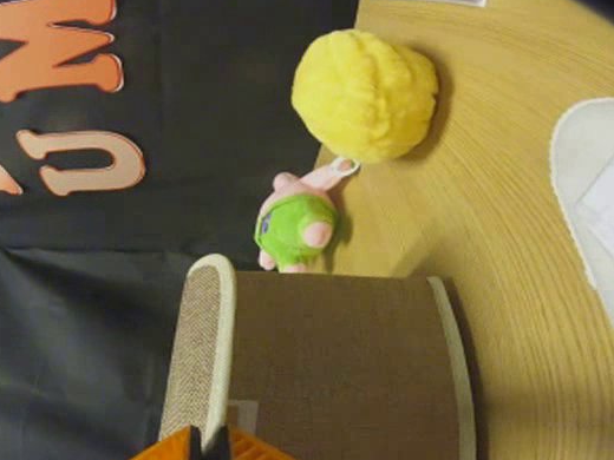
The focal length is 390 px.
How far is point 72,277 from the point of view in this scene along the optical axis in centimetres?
100.0

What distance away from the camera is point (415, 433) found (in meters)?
0.17

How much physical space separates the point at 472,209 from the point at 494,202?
0.078 feet

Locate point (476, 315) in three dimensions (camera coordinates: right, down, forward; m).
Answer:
(0.109, 0.055, 0.222)

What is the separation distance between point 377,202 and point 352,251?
0.10 m

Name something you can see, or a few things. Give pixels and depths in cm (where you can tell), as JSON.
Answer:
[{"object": "storage box", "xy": [347, 387]}, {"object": "small plush toy", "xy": [298, 228], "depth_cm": 50.6}, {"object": "fuzzy yellow ball", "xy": [365, 96], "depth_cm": 27.7}, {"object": "wooden table", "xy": [507, 244], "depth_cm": 20.6}]

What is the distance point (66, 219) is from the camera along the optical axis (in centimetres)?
93.0

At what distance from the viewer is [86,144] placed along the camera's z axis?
74.2 cm

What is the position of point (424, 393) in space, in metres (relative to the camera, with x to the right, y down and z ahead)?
(0.068, 0.095, 0.185)

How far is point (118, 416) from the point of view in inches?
31.05

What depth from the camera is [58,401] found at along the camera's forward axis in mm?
751

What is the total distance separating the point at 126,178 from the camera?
2.788 ft

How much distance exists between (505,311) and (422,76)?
8.09 inches

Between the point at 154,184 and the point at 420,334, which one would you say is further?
the point at 154,184

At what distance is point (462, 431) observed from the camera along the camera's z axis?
0.17 m

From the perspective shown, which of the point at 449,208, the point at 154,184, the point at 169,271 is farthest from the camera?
the point at 169,271

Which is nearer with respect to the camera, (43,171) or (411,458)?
(411,458)

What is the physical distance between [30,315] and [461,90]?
3.812ft
